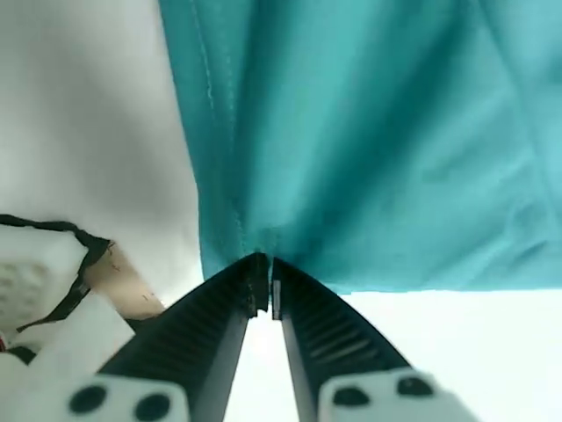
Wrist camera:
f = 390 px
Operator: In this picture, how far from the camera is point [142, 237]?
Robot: 0.139 m
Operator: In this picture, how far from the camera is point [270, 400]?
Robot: 0.172 m
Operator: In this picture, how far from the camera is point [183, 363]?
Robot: 0.085 m
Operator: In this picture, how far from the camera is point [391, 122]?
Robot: 0.114 m
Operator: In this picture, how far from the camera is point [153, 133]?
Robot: 0.120 m
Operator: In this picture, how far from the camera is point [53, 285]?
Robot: 0.137 m
